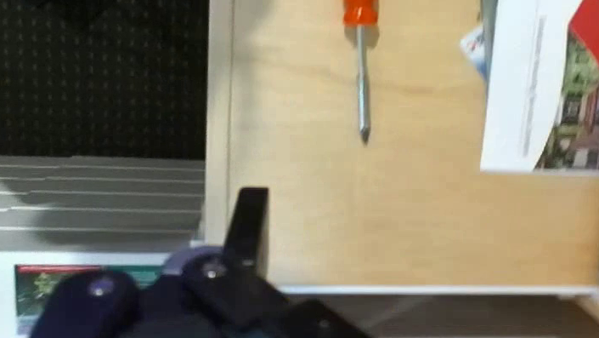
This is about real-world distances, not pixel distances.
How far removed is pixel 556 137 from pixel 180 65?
0.836 meters

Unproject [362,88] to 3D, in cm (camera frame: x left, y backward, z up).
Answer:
(-5.4, -53.1, 7.0)

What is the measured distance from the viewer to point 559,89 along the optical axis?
0.550m

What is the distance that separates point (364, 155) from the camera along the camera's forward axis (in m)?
0.550

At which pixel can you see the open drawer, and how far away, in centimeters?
(297, 192), 55.3 centimeters

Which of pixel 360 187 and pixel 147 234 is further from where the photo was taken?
pixel 147 234

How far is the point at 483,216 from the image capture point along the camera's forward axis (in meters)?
0.573

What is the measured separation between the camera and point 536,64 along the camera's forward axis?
1.777ft

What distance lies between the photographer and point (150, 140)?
1.266 meters

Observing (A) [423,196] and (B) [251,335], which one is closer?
(B) [251,335]

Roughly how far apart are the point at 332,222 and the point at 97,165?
56.9cm

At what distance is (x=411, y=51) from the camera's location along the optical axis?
531 millimetres

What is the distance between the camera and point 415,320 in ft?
2.587

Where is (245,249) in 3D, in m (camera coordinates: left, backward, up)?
(0.011, -0.126, -0.016)

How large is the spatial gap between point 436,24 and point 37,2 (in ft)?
2.875

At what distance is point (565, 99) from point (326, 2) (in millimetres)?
234

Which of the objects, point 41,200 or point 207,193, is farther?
point 41,200

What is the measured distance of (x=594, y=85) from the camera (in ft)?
1.807
